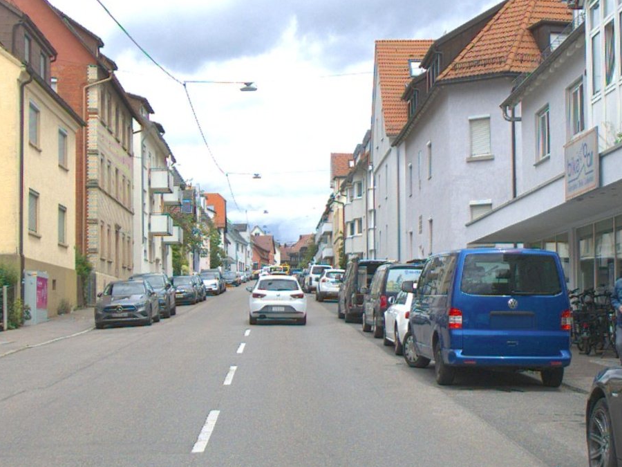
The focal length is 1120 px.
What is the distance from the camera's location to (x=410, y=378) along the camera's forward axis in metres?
17.3

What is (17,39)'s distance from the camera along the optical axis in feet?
128

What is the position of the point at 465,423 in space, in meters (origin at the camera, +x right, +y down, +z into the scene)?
(1.64, 1.92, 11.80)

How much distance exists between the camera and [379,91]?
66666mm

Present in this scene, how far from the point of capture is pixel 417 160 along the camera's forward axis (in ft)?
166

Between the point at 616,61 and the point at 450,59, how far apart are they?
24447mm

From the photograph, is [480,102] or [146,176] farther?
[146,176]

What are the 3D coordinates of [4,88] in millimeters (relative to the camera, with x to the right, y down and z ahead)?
(-9961, -4475, 36398)

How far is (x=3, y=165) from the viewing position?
3617 centimetres

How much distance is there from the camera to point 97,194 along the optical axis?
5232cm

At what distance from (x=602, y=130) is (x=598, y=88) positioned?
3.30ft

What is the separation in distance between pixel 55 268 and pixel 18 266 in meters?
5.78

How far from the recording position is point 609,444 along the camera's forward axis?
8494 mm

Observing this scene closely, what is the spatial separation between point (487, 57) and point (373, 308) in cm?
1498

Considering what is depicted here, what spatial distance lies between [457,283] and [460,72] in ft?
86.5

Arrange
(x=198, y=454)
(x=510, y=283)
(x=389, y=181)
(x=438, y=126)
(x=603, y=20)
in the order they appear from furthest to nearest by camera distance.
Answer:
1. (x=389, y=181)
2. (x=438, y=126)
3. (x=603, y=20)
4. (x=510, y=283)
5. (x=198, y=454)

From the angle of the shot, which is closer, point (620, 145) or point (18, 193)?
point (620, 145)

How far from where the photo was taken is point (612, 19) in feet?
65.2

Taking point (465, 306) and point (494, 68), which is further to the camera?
point (494, 68)

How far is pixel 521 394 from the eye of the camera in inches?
595

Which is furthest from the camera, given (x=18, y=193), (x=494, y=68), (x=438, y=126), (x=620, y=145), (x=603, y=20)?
(x=438, y=126)

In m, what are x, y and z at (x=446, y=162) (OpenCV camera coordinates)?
(5.11, -2.55, 42.21)

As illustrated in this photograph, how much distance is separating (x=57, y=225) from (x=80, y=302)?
5477 millimetres
